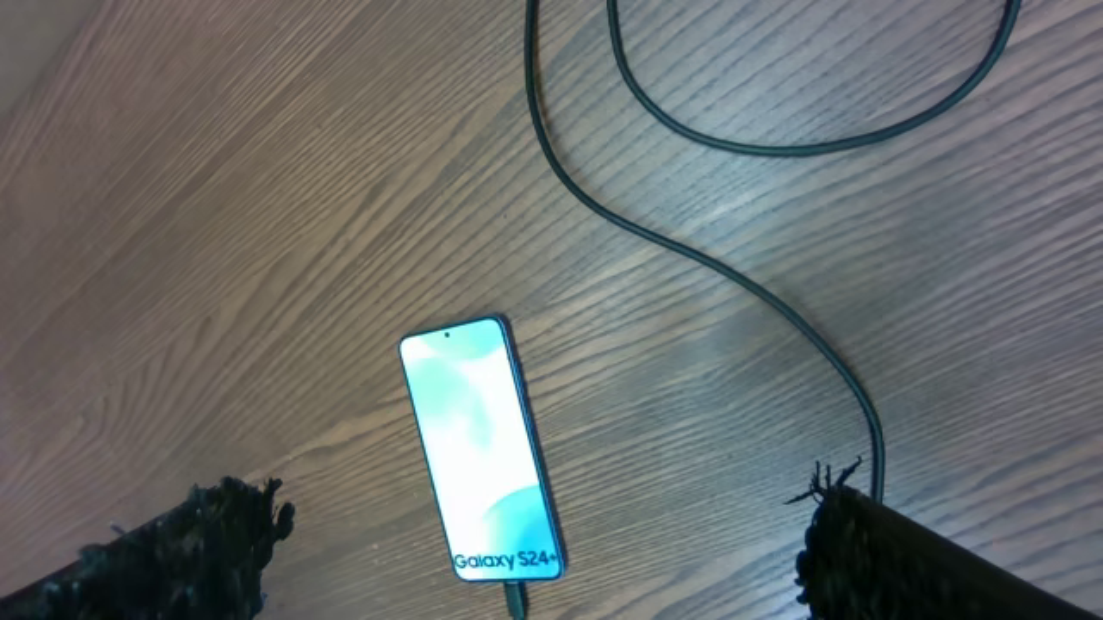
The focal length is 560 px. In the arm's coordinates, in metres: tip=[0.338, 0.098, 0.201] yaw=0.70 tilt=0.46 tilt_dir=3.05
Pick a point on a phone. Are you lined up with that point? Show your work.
Phone: pixel (461, 367)
Spot straight below the gripper: (681, 334)
Gap right in the image ~ -0.127 m
Gap up in the image ~ -0.026 m
Image right, in the arm's axes = (cos(yaw), sin(yaw)) = (cos(0.70), sin(0.70)) = (0.765, 0.644)
Image up, in the arm's axes = (-sin(yaw), cos(yaw)) = (-0.644, 0.765)
Move = gap right * image right + gap up * image up = -0.127 * (0.765, 0.644) + (-0.026) * (-0.644, 0.765) = (-0.080, -0.102) m
Target = tip + move = (0.338, 0.098) + (-0.080, -0.102) = (0.258, -0.004) m
Length of the move = sqrt((-0.080)**2 + (-0.102)**2) = 0.130 m
Lined up (within 0.02 m)? 0.130 >= 0.02, so no
